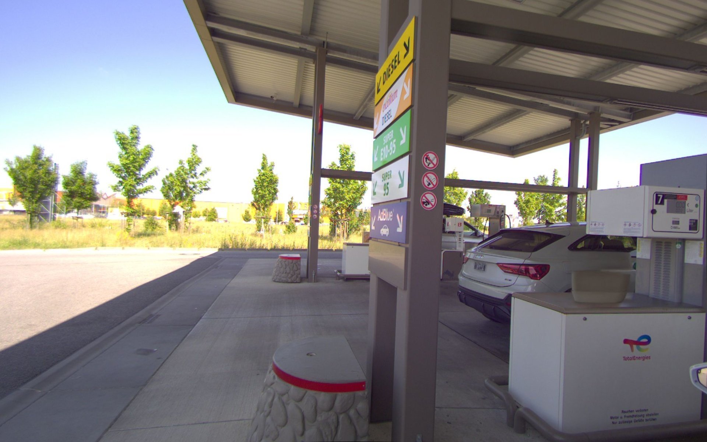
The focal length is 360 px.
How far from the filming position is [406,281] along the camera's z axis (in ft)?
29.0

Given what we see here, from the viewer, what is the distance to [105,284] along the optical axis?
7.27 m

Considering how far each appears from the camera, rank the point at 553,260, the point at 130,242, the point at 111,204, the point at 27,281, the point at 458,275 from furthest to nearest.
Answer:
the point at 111,204 → the point at 130,242 → the point at 27,281 → the point at 458,275 → the point at 553,260

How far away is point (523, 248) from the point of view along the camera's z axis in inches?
169

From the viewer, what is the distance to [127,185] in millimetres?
20641

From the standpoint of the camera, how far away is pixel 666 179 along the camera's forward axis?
2.92 m

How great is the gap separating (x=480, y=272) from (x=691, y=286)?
2.22 m

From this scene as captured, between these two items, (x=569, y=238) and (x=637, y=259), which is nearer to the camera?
(x=637, y=259)

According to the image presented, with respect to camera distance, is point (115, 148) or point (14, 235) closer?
point (14, 235)

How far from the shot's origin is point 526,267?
4127 mm

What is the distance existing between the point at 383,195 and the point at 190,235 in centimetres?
2244

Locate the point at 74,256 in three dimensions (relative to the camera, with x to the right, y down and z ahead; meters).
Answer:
(-9.62, 1.07, 12.39)

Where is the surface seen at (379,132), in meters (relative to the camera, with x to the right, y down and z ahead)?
(0.16, -0.61, 2.51)

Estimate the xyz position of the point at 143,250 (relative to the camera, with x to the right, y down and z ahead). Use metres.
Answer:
(-8.79, 1.06, 14.98)

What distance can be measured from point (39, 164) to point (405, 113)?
29.5 metres

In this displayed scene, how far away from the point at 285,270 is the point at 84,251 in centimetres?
1048

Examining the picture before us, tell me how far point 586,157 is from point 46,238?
2340cm

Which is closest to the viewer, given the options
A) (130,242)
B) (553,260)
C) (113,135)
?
(553,260)

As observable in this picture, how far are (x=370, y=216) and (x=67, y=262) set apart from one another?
11665mm

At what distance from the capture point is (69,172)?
27.3m

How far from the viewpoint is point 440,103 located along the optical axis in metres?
2.03

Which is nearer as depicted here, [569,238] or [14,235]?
[569,238]

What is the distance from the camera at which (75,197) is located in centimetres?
2738
